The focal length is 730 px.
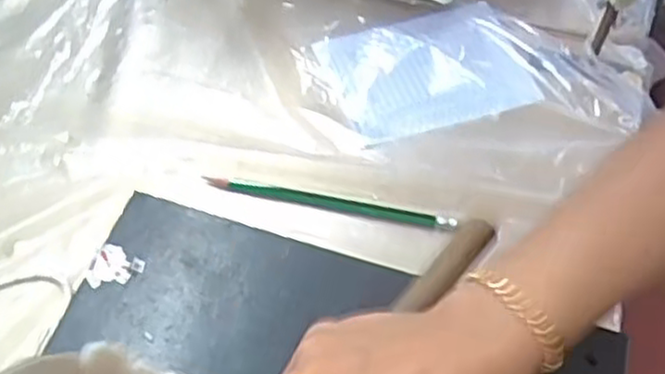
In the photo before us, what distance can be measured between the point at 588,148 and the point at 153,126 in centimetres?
29.7

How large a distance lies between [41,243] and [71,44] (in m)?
0.170

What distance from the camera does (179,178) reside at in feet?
1.584

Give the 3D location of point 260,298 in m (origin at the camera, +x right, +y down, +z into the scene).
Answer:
(-0.041, 0.064, 0.416)

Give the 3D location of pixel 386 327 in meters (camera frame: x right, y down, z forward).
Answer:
(0.024, 0.062, 0.321)

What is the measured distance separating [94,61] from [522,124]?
313 millimetres

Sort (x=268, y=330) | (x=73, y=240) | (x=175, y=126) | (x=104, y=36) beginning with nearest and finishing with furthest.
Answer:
(x=268, y=330)
(x=73, y=240)
(x=175, y=126)
(x=104, y=36)

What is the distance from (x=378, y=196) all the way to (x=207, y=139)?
0.122 meters

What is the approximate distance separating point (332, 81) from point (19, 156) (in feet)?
0.722

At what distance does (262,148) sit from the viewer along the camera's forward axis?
0.493 m

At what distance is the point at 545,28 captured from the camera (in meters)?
0.555

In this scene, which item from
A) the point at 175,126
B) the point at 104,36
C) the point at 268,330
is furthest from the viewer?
the point at 104,36

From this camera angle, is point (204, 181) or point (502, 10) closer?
point (204, 181)

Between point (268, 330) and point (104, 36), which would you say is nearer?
point (268, 330)

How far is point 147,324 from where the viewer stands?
1.327 ft

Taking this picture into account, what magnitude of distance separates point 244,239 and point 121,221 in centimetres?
7.5

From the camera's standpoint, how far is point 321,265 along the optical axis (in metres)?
0.430

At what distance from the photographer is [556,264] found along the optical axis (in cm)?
32.5

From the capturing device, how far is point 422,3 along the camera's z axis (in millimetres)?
553

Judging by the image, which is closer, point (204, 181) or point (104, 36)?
point (204, 181)

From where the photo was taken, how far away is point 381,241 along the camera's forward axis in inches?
18.26

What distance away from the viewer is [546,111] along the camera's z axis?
51.7cm

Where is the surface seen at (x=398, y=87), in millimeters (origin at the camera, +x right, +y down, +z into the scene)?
(48, -72, 527)
